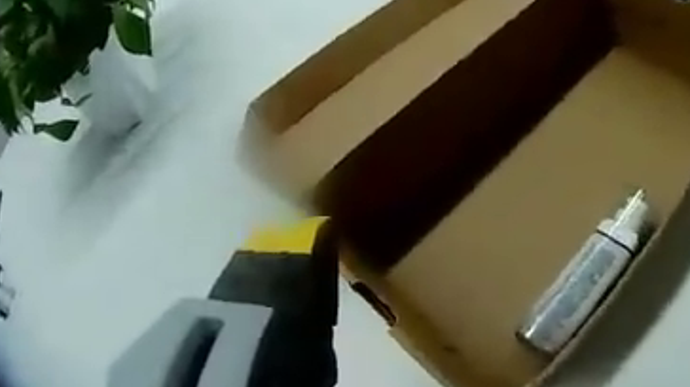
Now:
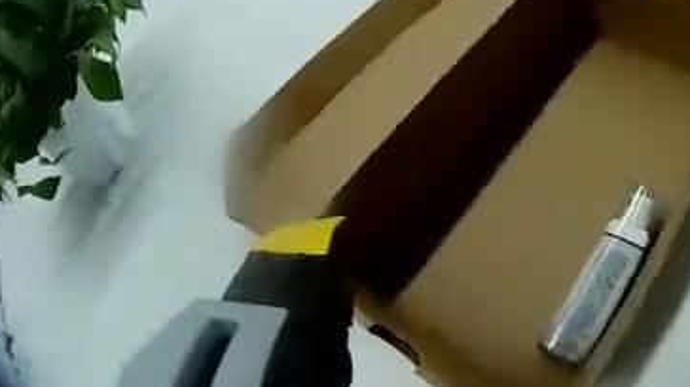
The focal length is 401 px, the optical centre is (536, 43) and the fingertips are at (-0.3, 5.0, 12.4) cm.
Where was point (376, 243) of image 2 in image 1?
[373, 218]
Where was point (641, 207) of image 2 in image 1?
[635, 211]
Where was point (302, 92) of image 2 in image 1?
[317, 74]
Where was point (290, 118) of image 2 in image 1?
[306, 95]
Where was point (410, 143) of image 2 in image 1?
[411, 130]
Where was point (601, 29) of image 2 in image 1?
[619, 39]
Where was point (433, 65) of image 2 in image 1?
[443, 59]
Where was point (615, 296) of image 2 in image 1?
[596, 293]
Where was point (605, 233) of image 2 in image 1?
[597, 231]
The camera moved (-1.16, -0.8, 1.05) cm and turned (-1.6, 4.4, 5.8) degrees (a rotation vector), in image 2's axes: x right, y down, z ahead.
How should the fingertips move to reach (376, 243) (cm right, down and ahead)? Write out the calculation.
In image 1: (373, 218)
Lens distortion: too large to triangulate
Depth by eye: about 21.5 cm
Right of the camera: about -10.1 cm
Down from the camera: about 12.5 cm
From the fingertips = (right, down, depth) - fingertips = (-10.1, 12.5, 21.5) - (-0.3, 5.0, 12.4) = (-9.8, 7.5, 9.1) cm
Between the fingers? no
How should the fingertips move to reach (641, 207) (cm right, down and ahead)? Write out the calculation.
In image 1: (635, 211)
Lens distortion: noticeable, but triangulation still works here
Without the rotation = (635, 211) rotated by (1.6, -4.4, -5.8) degrees = (617, 186)
Shift in x = 617 - 641 = -24 px
Pixels from centre = 617 - 536 = 81 px
Depth = (focal length * move right - pixels from centre * move ahead) / shift = (401 * (-1.16) - 81 * 1.05) / (-24) = (-465.16 - 85.05) / (-24) = -550.21 / (-24) = 22.9 cm
Right of the camera: about 6.5 cm
Down from the camera: about 10.2 cm
From the fingertips = (right, down, depth) - fingertips = (6.5, 10.2, 22.9) - (-0.3, 5.0, 12.4) = (6.8, 5.2, 10.5) cm
Between the fingers? no
